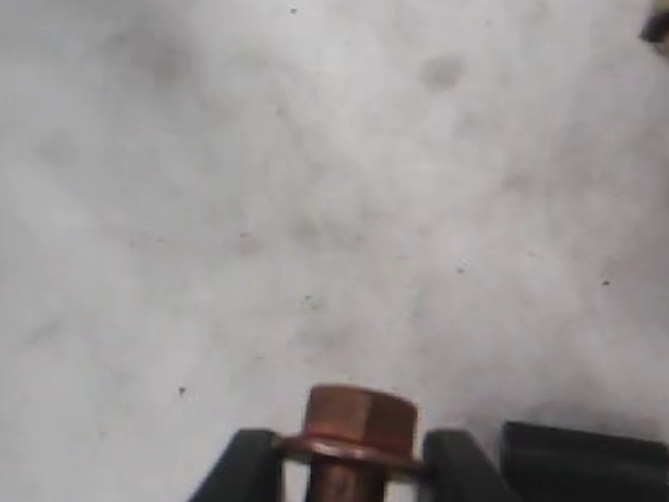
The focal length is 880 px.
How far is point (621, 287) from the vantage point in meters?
0.191

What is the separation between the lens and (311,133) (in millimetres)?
202

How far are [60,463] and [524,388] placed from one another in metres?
0.118

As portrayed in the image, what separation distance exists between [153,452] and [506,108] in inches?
4.69

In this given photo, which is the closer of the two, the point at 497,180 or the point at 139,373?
the point at 497,180

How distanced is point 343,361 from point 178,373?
0.042m

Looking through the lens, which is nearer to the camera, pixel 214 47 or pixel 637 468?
pixel 637 468

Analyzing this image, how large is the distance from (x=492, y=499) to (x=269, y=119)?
4.99 inches

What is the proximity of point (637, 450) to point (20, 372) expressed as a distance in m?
0.149

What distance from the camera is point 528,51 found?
0.621ft

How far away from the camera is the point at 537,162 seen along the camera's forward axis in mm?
192

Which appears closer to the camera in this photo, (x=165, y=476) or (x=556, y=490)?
(x=556, y=490)

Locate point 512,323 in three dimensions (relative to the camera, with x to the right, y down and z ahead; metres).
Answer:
(0.040, 0.016, 0.197)

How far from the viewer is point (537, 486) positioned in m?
0.185

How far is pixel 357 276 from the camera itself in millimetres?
204

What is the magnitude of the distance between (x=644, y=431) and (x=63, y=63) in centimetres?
15.9

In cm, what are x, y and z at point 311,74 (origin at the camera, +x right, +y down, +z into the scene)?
(-0.5, -4.0, 20.1)

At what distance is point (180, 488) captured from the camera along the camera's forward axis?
0.722 feet

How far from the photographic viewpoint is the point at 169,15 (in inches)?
8.13

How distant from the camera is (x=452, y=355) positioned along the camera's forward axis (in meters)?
0.201

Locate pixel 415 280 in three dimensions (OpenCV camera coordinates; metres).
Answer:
(0.018, 0.007, 0.201)
